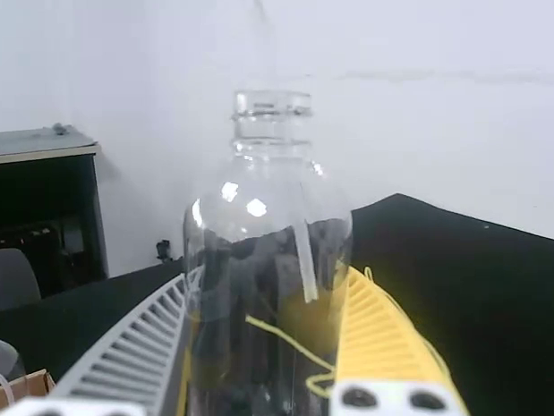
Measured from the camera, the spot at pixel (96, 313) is 386 mm away.
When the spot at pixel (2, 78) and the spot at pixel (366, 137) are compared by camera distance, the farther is the spot at pixel (2, 78).
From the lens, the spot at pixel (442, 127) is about 689 mm away.
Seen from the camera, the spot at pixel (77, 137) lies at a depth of 1405 mm.
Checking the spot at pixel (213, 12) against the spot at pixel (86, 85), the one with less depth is the spot at pixel (213, 12).
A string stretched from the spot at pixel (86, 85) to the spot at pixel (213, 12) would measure 617 mm.
